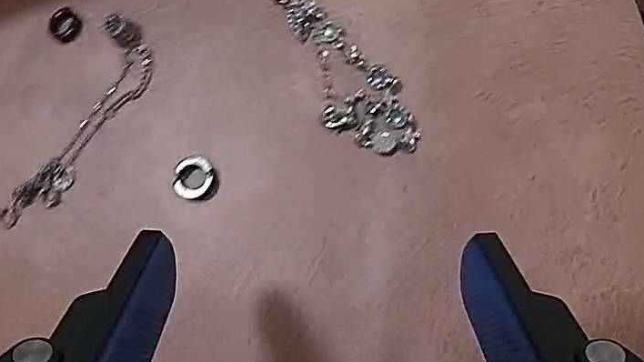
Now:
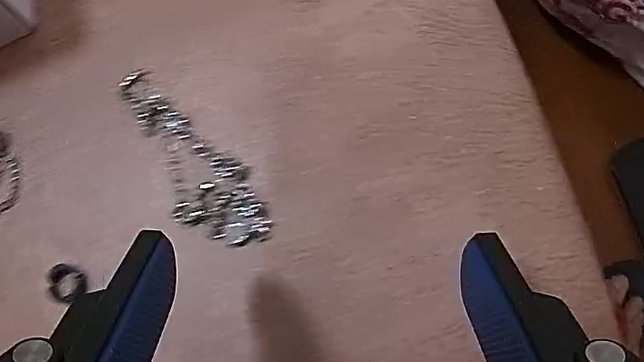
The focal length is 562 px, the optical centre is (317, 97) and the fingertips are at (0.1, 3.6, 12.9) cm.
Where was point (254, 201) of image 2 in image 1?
[406, 113]
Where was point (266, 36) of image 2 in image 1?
out of view
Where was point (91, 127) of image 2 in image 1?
[235, 27]
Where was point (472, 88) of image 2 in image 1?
[609, 40]
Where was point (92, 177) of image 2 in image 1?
[232, 75]
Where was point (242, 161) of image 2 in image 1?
[395, 75]
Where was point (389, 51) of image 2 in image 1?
out of view
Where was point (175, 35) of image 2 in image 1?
out of view
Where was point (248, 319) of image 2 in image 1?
[389, 228]
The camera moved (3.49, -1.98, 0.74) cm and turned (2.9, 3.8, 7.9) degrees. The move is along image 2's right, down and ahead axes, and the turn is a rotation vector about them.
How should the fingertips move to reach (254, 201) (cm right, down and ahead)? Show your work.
Match in image 1: (406, 113)
Lens distortion: small
Corrected for the turn = (406, 113) rotated by (-2.9, -3.8, -7.9) degrees = (372, 131)
Disparity in x = 372 - 254 = 118 px
Pixels from centre = 372 - 317 = 55 px
Depth = (focal length × move right - pixels from centre × move ahead) / disparity = (562 × 3.49 - 55 × 0.74) / 118 = (1961.38 - 40.7) / 118 = 1920.68 / 118 = 16.3 cm
Right of the camera = (x - centre x) × depth / focal length = (254 - 317) × 16.3 / 562 = -1.8 cm
Down from the camera = (y - centre y) × depth / focal length = (201 - 97) × 16.3 / 562 = 3.0 cm
Offset = (right, down, depth) - fingertips = (-1.8, 3.0, 16.3) - (0.1, 3.6, 12.9) = (-1.9, -0.6, 3.4) cm
Between the fingers? no
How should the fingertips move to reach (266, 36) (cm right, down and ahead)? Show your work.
Match in image 1: out of view, so can't triangulate
Estimated depth ≈ 18.2 cm
Right of the camera = (x - centre x) × depth / focal length = (266 - 317) × 18.2 / 562 = -1.7 cm
Down from the camera = (y - centre y) × depth / focal length = (36 - 97) × 18.2 / 562 = -2.0 cm
Offset = (right, down, depth) - fingertips = (-1.7, -2.0, 18.2) - (0.1, 3.6, 12.9) = (-1.8, -5.6, 5.3) cm
Between the fingers? no
